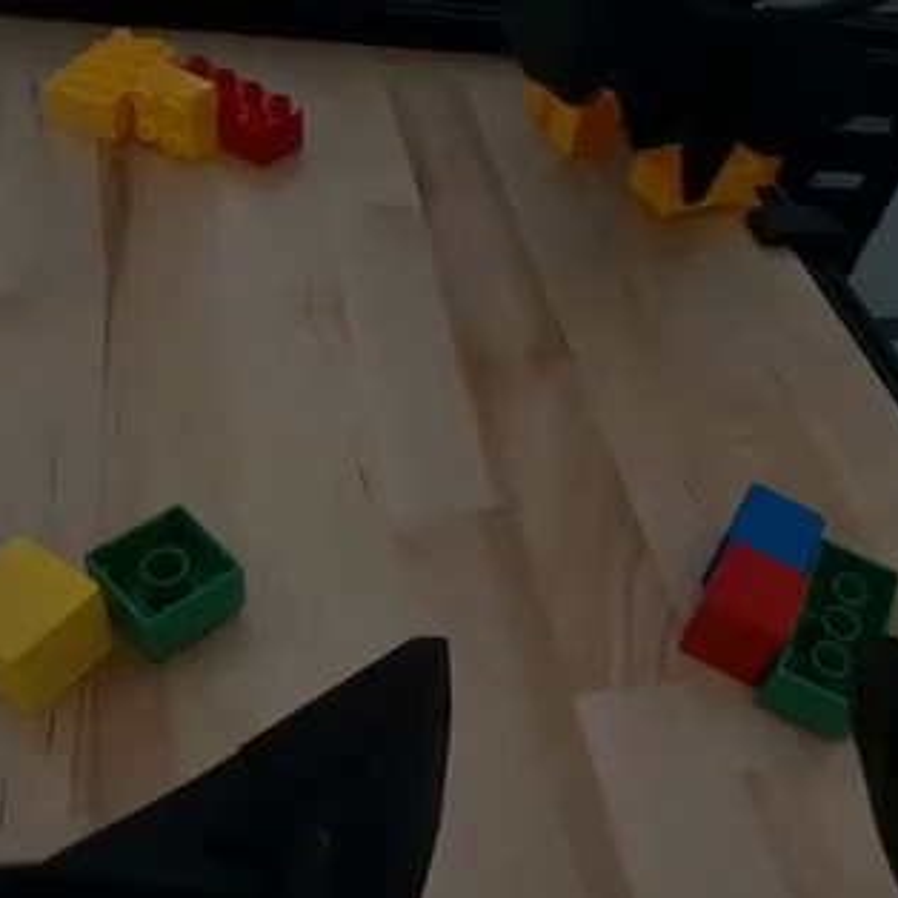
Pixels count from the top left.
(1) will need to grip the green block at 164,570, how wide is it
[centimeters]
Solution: About 3 cm across.
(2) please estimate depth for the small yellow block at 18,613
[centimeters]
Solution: Looks like 24 cm.
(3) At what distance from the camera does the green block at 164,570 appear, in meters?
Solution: Roughly 0.27 m from the viewpoint.
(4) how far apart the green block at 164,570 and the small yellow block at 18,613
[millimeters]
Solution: I'd say 42 mm.
